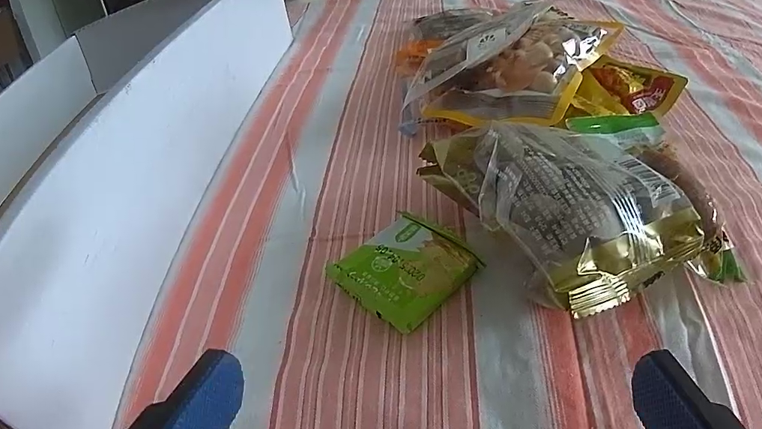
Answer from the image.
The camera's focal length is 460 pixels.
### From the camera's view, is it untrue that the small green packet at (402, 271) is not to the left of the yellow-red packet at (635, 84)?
yes

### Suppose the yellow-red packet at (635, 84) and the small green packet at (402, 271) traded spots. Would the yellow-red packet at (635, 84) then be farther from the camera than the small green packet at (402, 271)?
no

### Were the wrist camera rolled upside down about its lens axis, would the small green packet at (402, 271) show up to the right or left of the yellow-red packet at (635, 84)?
right

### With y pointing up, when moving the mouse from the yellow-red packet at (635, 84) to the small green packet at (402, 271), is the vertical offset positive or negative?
negative

